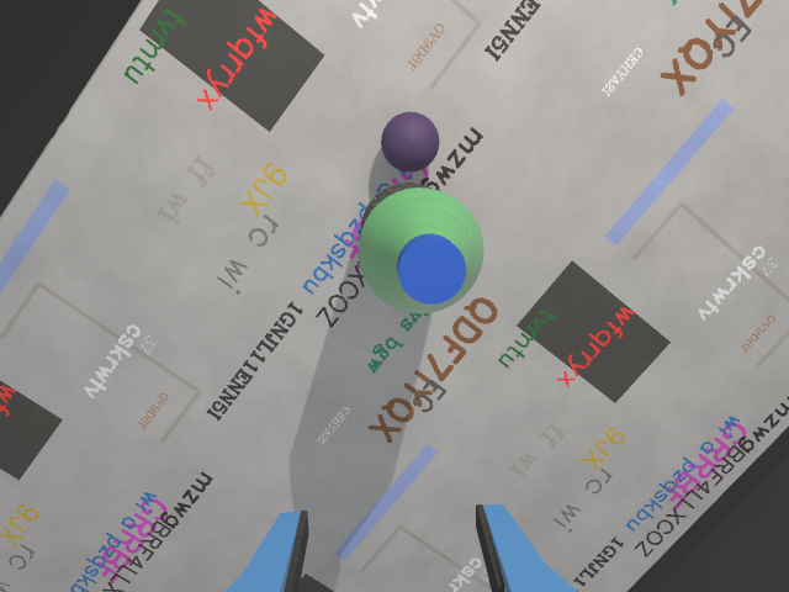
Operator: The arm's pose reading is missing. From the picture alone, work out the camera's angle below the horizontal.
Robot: 77°
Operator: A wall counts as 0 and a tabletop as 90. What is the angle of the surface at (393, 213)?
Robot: 30°
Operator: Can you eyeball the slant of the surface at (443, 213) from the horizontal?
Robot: 60°
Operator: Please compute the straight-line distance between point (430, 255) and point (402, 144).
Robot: 14.7 centimeters
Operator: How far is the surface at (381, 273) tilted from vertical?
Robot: 30°
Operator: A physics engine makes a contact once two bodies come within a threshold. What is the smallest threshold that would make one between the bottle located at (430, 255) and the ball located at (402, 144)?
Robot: 0.7 centimeters
